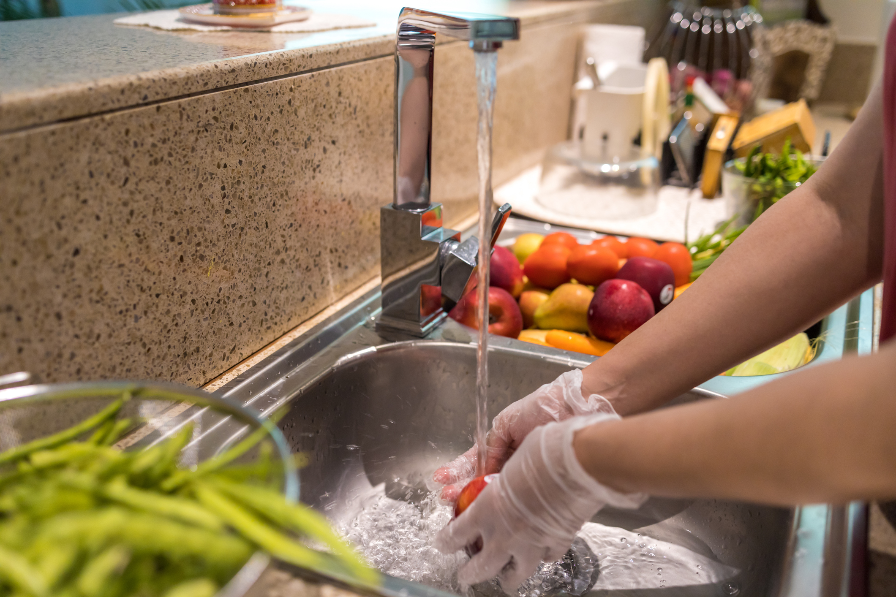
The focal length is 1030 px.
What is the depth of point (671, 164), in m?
1.66
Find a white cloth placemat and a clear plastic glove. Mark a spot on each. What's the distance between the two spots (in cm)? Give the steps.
White cloth placemat: at (283, 28), depth ≈ 105.4 cm
Clear plastic glove: at (530, 508), depth ≈ 77.0 cm
Gap across the image ≈ 49.3 cm
Depth gap = 105.4 - 77.0 = 28.4 cm
Straight-line distance = √(gap across the image² + depth gap²) = √(49.3² + 28.4²) = 56.9 cm
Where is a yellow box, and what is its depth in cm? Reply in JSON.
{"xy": [778, 130], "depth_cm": 153.8}
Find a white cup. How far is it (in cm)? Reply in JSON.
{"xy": [615, 113], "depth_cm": 150.9}
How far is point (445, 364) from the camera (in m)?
1.03
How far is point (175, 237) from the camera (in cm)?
85.2
